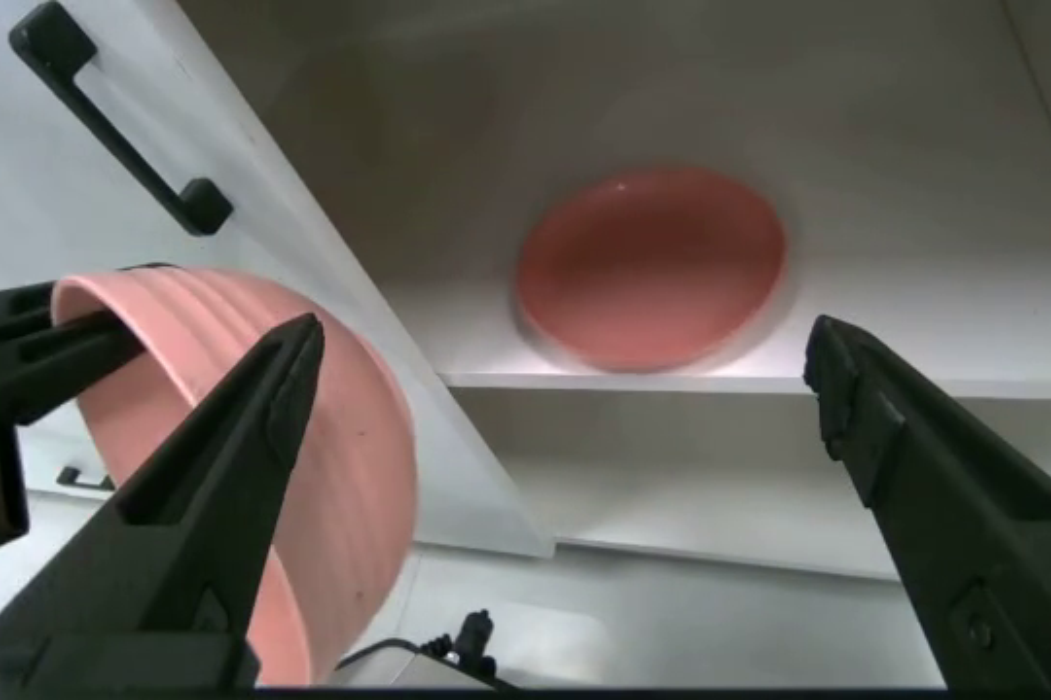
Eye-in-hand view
- Hey, the place where the plate at (x=651, y=267) is: how would the bowl at (x=322, y=467) have to move to get there, in the camera's left/right, up/down and forward/back?
A. 13.1 centimetres to the left, then 8.3 centimetres down, then 24.0 centimetres forward
B. 13.1 centimetres to the right, then 8.3 centimetres up, then 24.0 centimetres forward
C. 13.1 centimetres to the left, then 8.3 centimetres up, then 24.0 centimetres forward
D. 13.1 centimetres to the right, then 8.3 centimetres down, then 24.0 centimetres forward
- B
- Would a 29 centimetres gap between the fingers be too small for the plate at (x=651, y=267)?
A. No
B. Yes
- A
